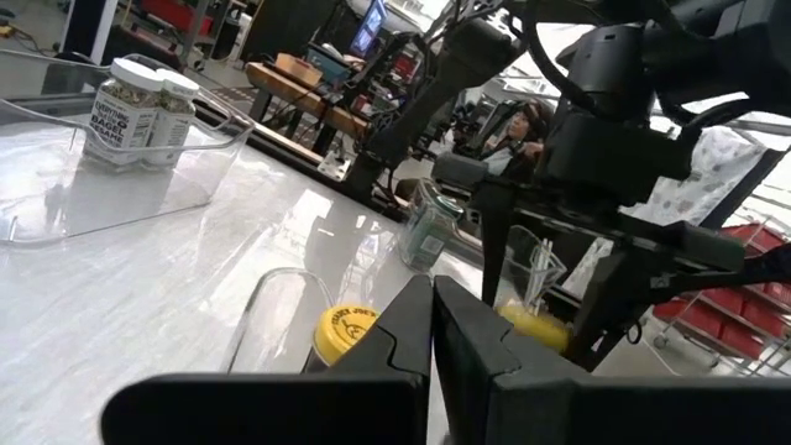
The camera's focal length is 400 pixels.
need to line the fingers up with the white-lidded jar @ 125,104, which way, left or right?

left

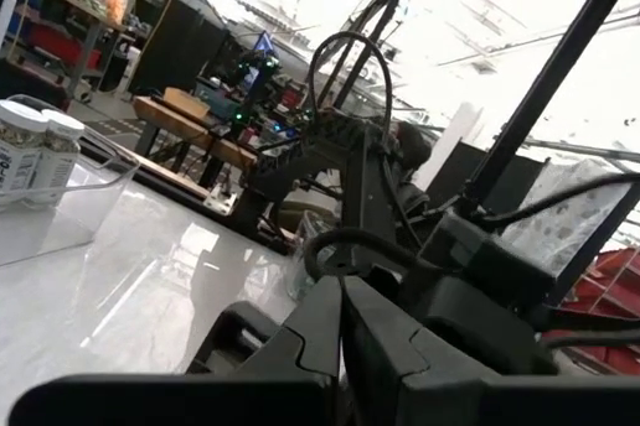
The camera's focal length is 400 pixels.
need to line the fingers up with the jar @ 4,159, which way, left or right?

left

